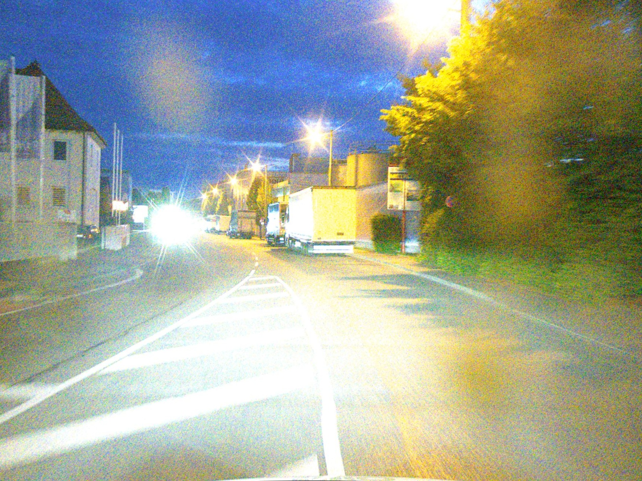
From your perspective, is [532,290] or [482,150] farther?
[482,150]

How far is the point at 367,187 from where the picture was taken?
4743 centimetres

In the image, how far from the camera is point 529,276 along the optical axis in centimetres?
1717

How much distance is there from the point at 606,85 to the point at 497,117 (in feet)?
8.15

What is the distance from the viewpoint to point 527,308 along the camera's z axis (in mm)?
13377

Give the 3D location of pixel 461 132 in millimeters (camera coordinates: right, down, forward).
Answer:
(3672, -2707, 17023)

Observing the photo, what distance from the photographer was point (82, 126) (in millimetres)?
42630

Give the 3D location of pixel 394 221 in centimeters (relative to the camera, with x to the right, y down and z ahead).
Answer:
(453, -113, 4026)

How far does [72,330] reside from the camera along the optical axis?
32.7 feet

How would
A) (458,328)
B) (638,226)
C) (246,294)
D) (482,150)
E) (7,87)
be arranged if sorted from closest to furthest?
(458,328), (638,226), (246,294), (482,150), (7,87)

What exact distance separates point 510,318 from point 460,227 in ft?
36.8

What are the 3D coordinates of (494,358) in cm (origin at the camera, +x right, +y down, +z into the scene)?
(219, 141, 820)

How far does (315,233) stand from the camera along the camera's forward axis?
37638mm

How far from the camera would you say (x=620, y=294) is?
1334cm

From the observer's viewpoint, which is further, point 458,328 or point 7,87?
point 7,87

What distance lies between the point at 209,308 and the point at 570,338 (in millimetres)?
6629

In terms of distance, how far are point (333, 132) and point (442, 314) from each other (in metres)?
46.8

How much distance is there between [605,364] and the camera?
7.83m

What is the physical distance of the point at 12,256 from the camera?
830 inches

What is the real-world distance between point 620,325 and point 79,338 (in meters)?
8.49

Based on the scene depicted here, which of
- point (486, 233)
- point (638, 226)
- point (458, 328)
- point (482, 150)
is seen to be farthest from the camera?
point (486, 233)

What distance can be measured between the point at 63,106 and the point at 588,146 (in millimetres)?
37991
